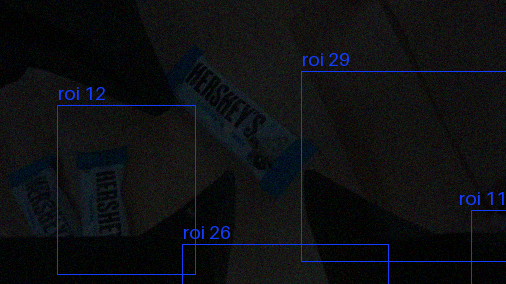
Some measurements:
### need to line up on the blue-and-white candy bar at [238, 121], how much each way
left: 1.8cm and up: 1.8cm

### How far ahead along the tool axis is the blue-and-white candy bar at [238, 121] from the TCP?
around 3.3cm

